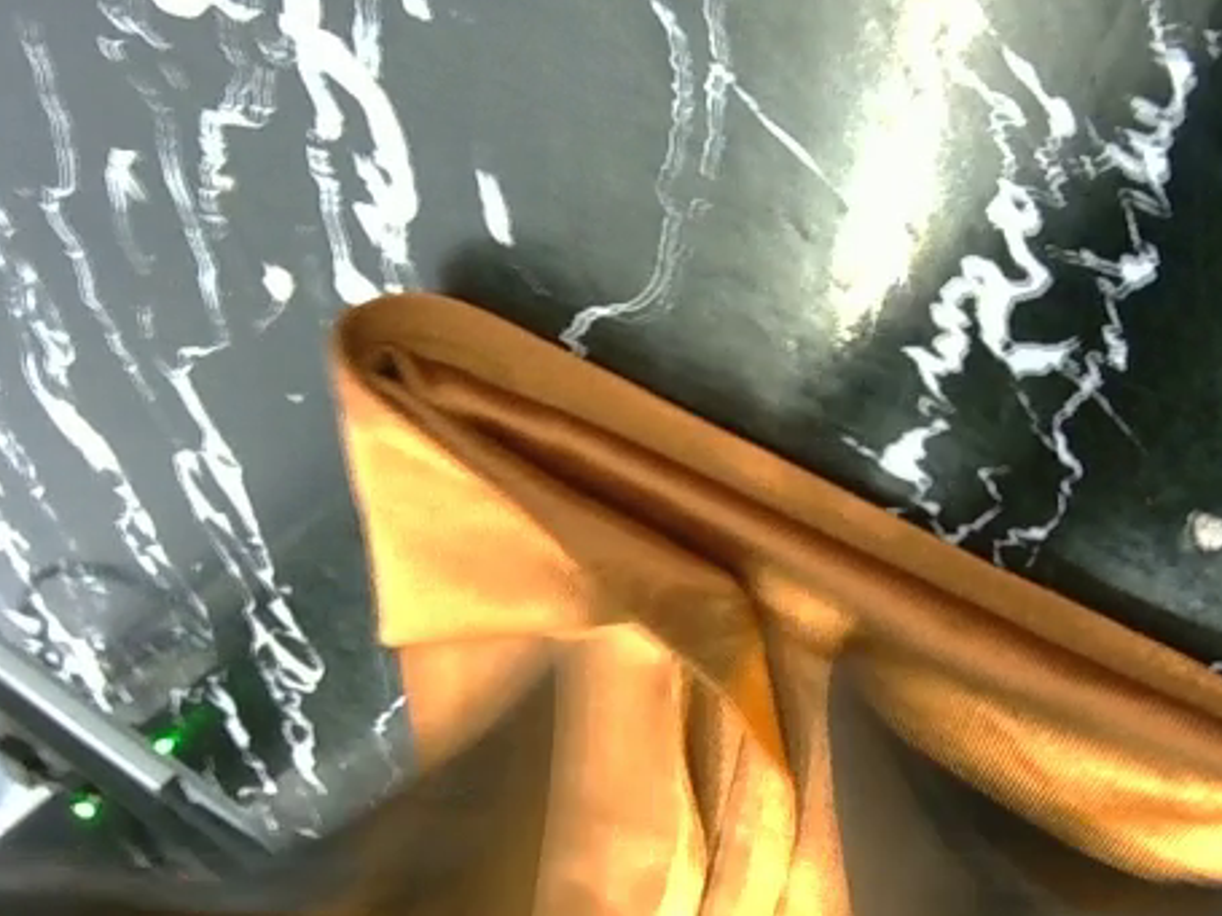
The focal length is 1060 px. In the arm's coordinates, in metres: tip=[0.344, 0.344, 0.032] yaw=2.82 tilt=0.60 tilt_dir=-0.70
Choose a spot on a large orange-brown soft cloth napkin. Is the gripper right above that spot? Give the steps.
Large orange-brown soft cloth napkin: pixel (565, 525)
Going straight down, the gripper lands at: (719, 640)
Error right in the picture ≈ -0.025 m
Error up in the picture ≈ 0.014 m
Picture right, in the arm's axes = (cos(yaw), sin(yaw)) = (cos(2.82), sin(2.82)) = (-0.949, 0.316)
Picture up, in the arm's axes = (-sin(yaw), cos(yaw)) = (-0.316, -0.949)
Move = error right * picture right + error up * picture up = -0.025 * (-0.949, 0.316) + 0.014 * (-0.316, -0.949) = (0.019, -0.021) m
Target = tip + move = (0.344, 0.344) + (0.019, -0.021) = (0.363, 0.323) m
Length of the move = sqrt(0.019^2 + (-0.021)^2) = 0.028 m
Lined up (within 0.02 m)? 0.028 >= 0.02, so no
